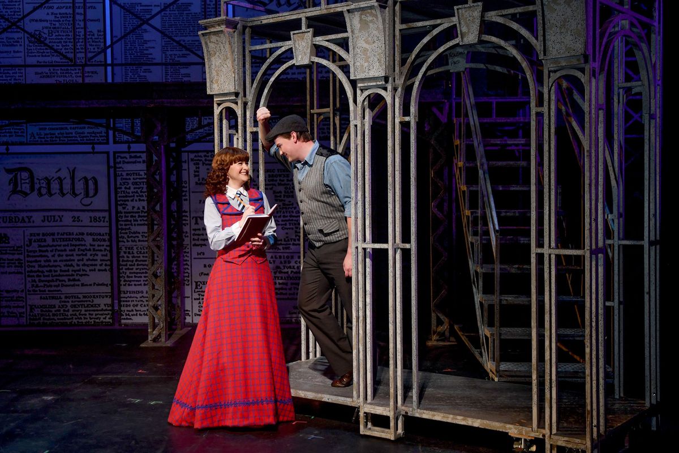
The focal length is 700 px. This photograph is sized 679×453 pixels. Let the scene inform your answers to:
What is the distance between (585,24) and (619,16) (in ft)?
2.33

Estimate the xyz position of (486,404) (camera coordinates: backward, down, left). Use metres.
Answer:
(-4.61, 1.17, -0.97)

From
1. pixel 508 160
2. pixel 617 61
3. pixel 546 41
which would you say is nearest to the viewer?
pixel 546 41

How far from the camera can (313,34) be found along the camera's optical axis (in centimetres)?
493

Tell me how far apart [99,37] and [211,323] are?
6.31 metres

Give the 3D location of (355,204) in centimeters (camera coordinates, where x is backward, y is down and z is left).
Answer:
(-467, -15, -11)

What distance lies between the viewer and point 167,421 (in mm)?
5172

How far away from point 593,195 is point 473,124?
3.38m

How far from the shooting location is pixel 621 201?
4.84 m

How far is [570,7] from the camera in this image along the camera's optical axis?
12.4ft

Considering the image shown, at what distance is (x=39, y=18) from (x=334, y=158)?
22.1 ft

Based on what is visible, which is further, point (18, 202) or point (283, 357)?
point (18, 202)

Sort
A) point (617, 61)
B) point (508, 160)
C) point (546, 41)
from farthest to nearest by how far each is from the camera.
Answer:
point (508, 160), point (617, 61), point (546, 41)

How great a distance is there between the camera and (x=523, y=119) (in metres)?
7.03

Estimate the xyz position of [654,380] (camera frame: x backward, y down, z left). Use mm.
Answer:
(-4781, 1052, -2152)

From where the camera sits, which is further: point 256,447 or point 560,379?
point 560,379

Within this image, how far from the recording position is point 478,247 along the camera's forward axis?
683 centimetres

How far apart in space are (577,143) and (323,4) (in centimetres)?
393

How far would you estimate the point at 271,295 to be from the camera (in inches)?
196

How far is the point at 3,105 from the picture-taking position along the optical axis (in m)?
8.28

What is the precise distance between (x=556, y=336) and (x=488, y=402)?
907 mm

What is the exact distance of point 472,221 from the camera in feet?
24.6
